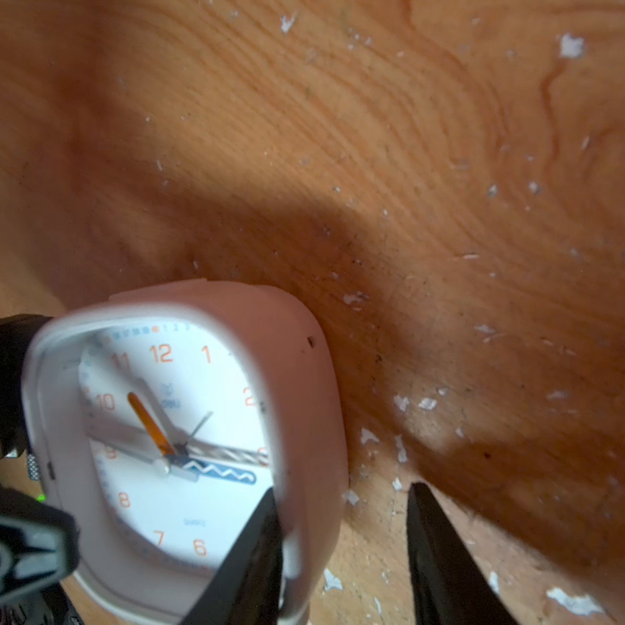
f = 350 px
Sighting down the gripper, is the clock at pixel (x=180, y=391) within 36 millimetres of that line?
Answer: no
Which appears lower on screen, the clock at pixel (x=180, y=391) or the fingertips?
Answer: The fingertips are lower in the shot.
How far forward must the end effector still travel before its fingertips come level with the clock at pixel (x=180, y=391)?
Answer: Close to 26 millimetres.
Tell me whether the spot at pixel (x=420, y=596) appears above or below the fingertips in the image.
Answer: The spot at pixel (x=420, y=596) appears below the fingertips in the image.
